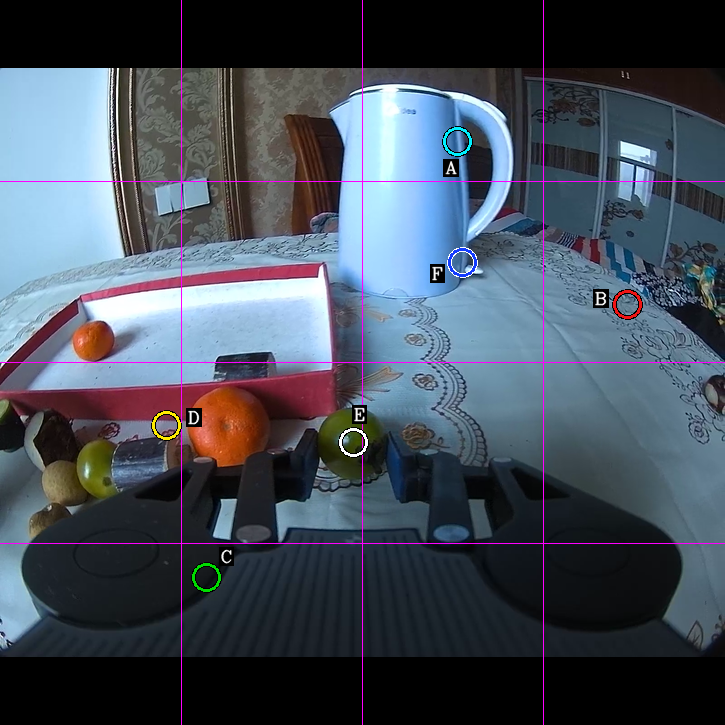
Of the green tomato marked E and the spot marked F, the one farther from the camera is the spot marked F.
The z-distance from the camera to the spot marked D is 19.2 cm.
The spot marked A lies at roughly 30.0 cm from the camera.
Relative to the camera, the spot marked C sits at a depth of 4.2 cm.
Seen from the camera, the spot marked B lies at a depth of 35.7 cm.
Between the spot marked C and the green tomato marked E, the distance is 9.1 cm.
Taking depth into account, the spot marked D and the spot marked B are 54.9 cm apart.
